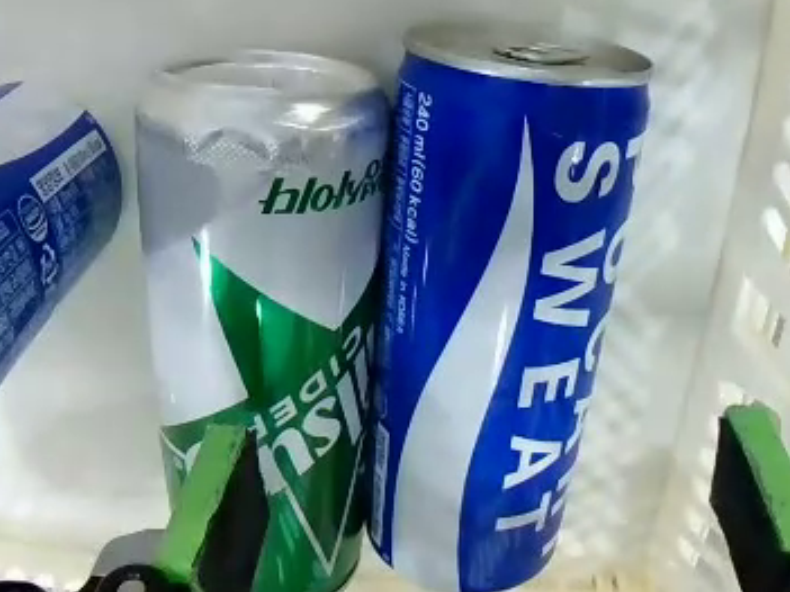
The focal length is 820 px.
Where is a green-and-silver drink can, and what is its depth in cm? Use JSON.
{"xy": [268, 320], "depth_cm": 15.4}
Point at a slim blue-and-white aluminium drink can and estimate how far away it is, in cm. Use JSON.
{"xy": [505, 311], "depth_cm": 15.5}
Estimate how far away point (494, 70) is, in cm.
14.2
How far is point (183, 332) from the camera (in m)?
0.158
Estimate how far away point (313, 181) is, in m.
0.147
